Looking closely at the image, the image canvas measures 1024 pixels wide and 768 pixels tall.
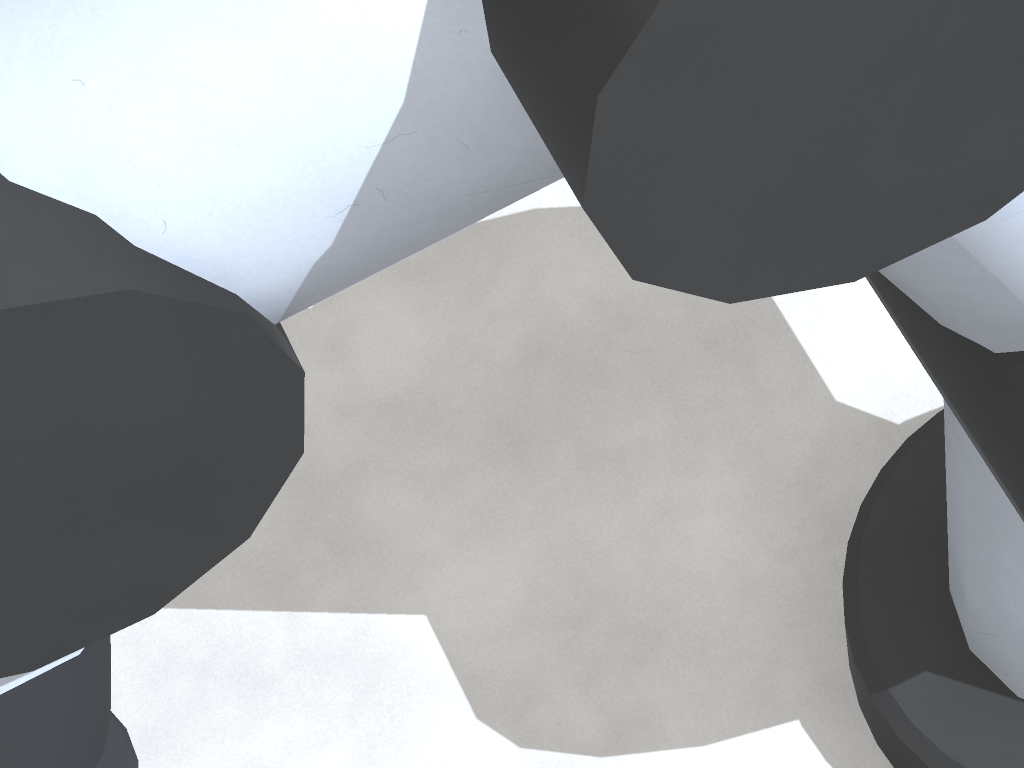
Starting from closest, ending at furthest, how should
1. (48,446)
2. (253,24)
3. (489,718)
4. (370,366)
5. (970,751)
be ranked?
(253,24) < (48,446) < (970,751) < (489,718) < (370,366)

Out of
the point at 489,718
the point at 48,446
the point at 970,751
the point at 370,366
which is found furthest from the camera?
the point at 370,366

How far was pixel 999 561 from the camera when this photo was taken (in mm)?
626

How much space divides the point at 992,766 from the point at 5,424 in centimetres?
33.5

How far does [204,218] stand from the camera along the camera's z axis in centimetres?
40.2

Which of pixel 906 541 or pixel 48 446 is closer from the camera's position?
pixel 48 446

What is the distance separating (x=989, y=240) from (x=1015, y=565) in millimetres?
174

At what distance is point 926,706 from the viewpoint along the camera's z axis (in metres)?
0.680

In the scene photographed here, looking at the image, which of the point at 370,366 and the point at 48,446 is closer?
the point at 48,446

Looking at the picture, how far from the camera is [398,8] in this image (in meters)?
0.383

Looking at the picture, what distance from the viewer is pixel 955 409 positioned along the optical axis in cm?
54.5

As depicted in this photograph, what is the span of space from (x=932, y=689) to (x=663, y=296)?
16.0 cm

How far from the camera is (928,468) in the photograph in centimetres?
71.3

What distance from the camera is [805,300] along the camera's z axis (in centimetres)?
78.4

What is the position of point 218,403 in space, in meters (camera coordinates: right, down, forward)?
(-0.045, 0.003, 0.428)

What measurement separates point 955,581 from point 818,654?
0.205ft

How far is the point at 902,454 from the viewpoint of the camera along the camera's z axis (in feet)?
2.353

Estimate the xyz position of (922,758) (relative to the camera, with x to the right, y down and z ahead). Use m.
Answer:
(0.100, 0.091, 0.678)

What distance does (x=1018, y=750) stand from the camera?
2.202ft

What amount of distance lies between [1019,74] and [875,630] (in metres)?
0.322

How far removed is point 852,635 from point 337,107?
34.0 cm

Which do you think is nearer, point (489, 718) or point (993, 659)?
point (993, 659)

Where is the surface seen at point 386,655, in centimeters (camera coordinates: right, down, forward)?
(-3.4, 7.3, 74.8)
